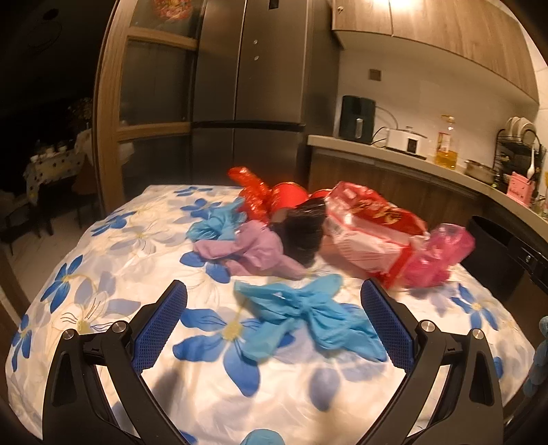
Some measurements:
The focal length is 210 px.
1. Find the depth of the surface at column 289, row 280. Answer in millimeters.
about 242 millimeters
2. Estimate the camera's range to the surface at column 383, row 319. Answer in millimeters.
about 80 millimeters
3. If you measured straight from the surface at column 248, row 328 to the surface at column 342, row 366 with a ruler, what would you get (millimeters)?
about 89 millimeters
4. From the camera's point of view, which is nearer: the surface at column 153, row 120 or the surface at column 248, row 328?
the surface at column 248, row 328
